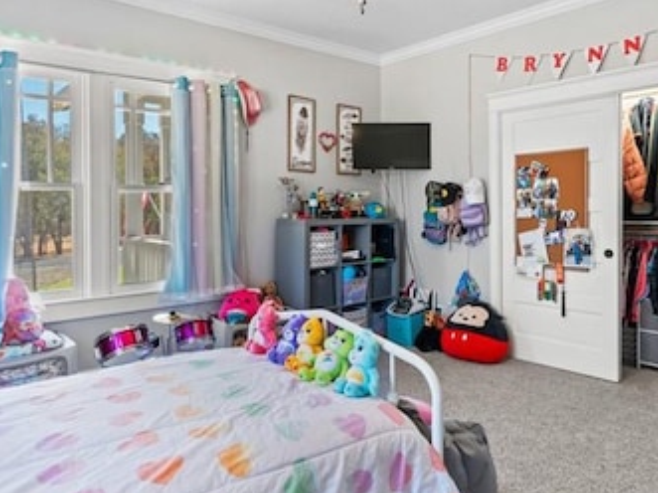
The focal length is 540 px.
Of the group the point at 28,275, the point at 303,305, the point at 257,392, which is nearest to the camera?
the point at 257,392

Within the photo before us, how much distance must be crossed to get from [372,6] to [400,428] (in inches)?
124

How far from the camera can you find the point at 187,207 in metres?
3.75

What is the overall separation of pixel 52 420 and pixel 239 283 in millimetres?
2460

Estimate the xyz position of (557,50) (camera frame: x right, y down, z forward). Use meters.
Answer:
(1.64, -1.41, 3.75)

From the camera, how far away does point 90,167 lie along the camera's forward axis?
3.45 meters

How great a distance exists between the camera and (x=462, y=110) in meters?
4.42

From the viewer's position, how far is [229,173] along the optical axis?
12.9ft

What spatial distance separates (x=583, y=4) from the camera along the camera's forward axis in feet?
11.7

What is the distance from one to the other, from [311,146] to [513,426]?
104 inches

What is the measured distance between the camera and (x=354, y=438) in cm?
150

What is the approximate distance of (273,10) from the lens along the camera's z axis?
12.6 ft

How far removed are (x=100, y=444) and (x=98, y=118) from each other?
8.44ft

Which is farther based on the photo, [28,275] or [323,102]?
[323,102]

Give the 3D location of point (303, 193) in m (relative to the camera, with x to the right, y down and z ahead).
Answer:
(-0.21, -0.45, 4.50)

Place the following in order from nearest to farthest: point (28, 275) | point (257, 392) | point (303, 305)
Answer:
point (257, 392), point (28, 275), point (303, 305)

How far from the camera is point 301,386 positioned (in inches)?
72.7

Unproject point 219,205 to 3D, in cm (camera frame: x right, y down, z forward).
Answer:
(-78, -30, 391)

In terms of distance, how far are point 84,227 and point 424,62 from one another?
10.1 ft

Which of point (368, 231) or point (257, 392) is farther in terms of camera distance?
point (368, 231)

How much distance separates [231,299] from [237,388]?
2.09 metres

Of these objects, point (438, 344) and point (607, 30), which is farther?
point (438, 344)

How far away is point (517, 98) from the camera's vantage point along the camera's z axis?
13.2ft
